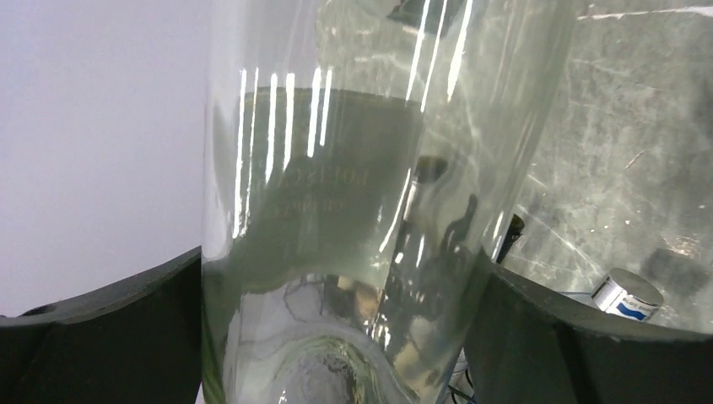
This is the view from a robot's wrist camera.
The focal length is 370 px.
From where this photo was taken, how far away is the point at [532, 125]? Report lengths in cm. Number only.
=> 33.6
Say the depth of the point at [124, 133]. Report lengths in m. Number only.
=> 0.534
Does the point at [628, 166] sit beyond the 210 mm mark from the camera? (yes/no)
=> yes
